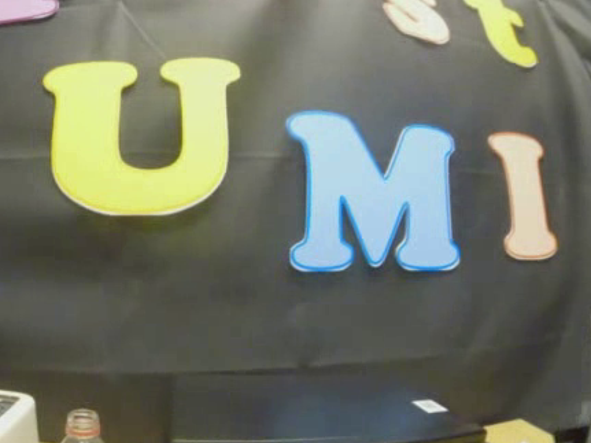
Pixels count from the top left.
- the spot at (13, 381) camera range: 577 millimetres
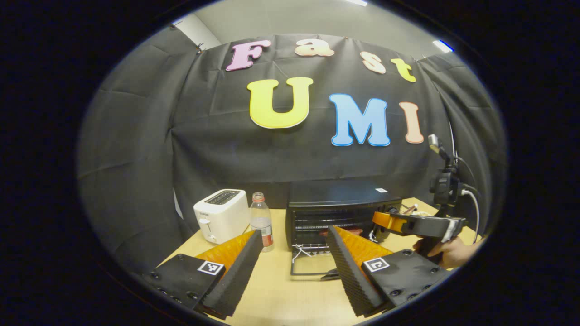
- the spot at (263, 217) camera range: 375 millimetres
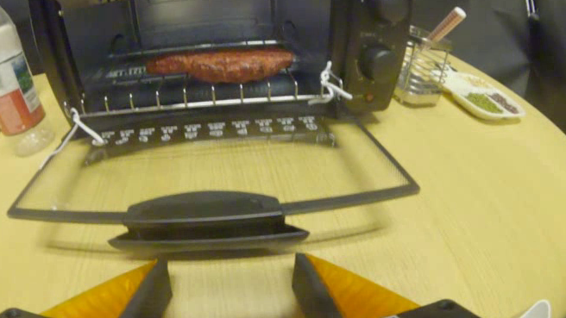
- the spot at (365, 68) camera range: 239 millimetres
